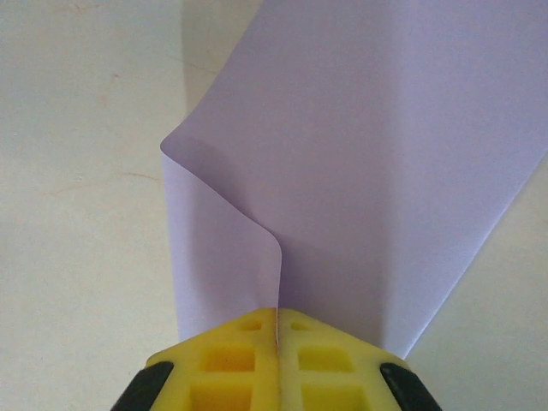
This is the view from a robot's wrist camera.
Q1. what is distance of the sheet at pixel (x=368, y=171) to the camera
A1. 9.6 centimetres

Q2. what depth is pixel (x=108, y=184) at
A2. 13.4 centimetres

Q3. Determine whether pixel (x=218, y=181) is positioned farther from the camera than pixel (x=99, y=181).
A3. no

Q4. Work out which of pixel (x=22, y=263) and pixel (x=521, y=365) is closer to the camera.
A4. pixel (x=521, y=365)

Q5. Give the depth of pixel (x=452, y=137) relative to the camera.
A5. 8.9 centimetres

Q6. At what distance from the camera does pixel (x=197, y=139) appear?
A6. 12.1 centimetres

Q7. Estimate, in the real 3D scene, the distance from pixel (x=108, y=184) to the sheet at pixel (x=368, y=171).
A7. 10.1 centimetres

